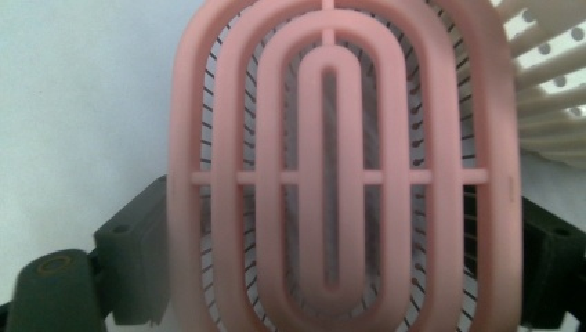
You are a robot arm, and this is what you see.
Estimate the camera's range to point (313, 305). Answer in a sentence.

Seen from the camera, point (313, 305) lies at a depth of 6.6 centimetres.

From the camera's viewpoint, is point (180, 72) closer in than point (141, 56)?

Yes

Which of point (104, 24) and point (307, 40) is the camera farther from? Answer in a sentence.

For point (104, 24) versus point (307, 40), the deeper object is point (104, 24).

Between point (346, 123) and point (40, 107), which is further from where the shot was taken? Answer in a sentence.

Comparing how far point (40, 107) and point (346, 123) are from the camera, the farther is point (40, 107).

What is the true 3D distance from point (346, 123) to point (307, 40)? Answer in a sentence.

The actual distance between point (346, 123) and point (307, 40) is close to 2.2 centimetres.

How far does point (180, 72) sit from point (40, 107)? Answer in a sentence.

From point (40, 107) to point (180, 72) it is 7.3 centimetres.

